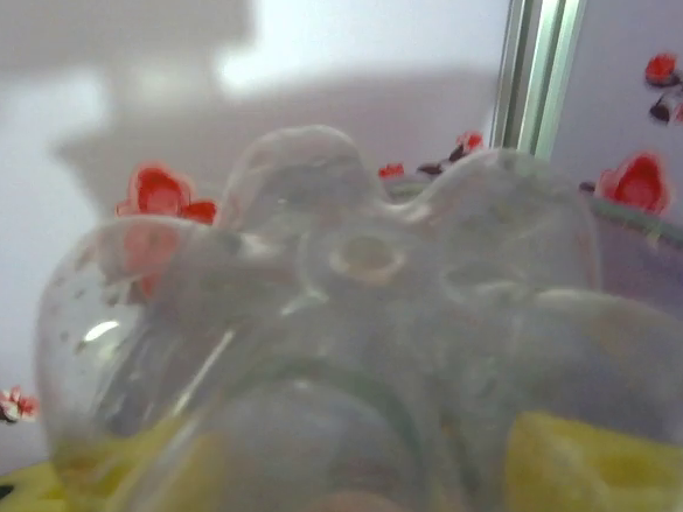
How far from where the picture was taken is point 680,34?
24.1 centimetres

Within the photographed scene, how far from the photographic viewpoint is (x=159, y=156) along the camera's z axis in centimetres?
30.2

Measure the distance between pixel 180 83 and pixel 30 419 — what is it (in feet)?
1.039

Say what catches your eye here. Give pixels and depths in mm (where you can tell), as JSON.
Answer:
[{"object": "metal post", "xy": [541, 67], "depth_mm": 318}, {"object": "clear bottle", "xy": [348, 323]}]

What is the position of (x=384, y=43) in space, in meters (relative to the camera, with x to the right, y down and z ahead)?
(0.029, -0.143, 0.302)

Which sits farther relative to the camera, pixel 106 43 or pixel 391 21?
pixel 391 21

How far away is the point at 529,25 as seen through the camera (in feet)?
1.006

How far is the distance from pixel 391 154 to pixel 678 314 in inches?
8.50

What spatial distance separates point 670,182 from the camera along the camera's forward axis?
267mm

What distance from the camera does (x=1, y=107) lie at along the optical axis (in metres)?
0.261

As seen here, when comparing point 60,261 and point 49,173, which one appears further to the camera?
point 60,261

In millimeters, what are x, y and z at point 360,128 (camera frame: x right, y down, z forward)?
(14, -93, 332)

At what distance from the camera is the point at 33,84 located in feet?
0.848

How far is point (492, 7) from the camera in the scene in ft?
1.014

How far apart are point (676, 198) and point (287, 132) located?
0.820 feet

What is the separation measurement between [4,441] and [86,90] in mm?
320

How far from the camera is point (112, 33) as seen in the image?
255 millimetres

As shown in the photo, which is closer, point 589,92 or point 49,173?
point 49,173
